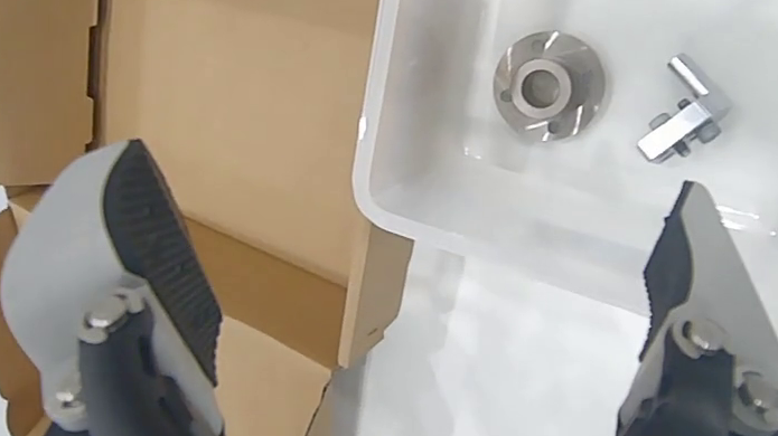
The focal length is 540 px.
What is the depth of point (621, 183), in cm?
26.5
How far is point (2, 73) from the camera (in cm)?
37.1
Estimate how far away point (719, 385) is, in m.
0.076
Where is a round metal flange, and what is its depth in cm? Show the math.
Location: (550, 82)
Opposite edges: (494, 86), (606, 86)
Size in the image = 606 − 494 = 112 px
Real size ≈ 5.4 cm
Depth = focal length × real size / size in the image = 540 × 5.4 / 112 = 26.0 cm
